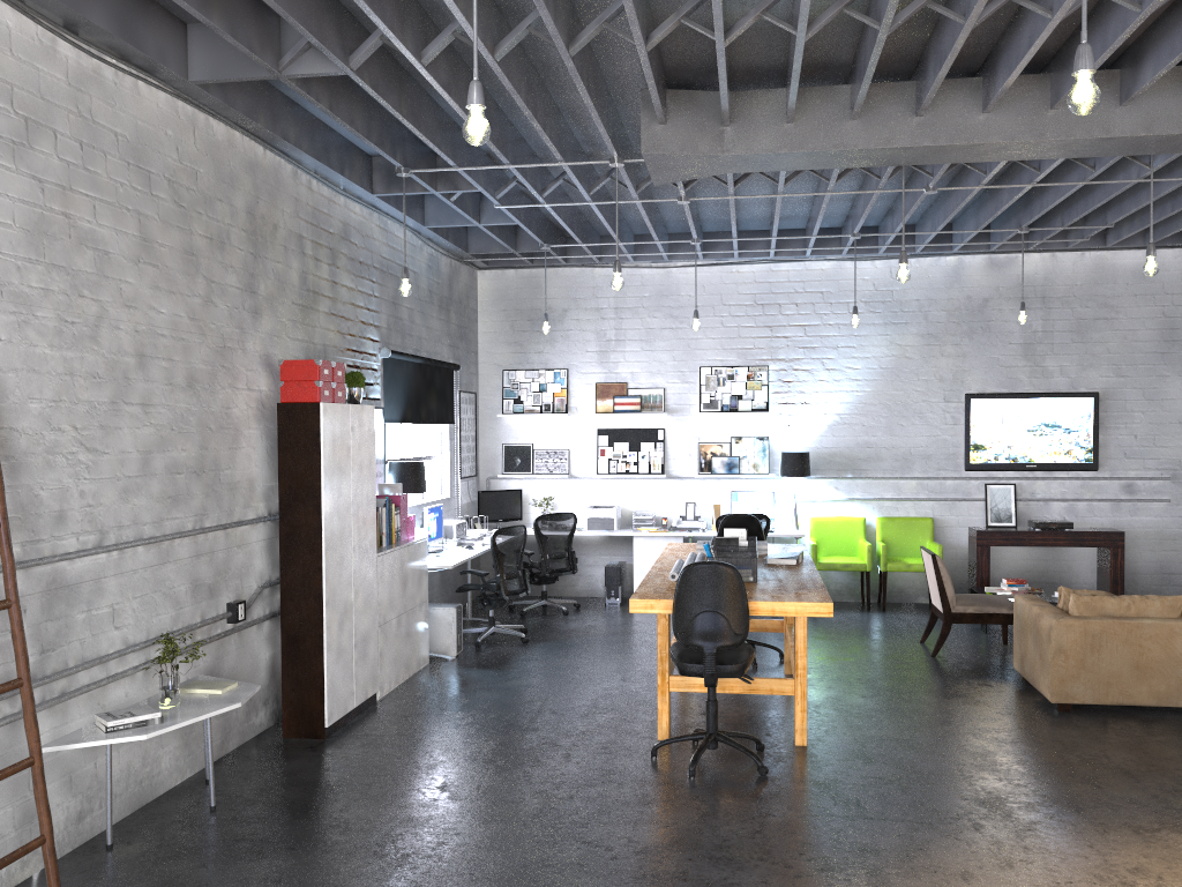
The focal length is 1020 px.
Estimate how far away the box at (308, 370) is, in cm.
628.0
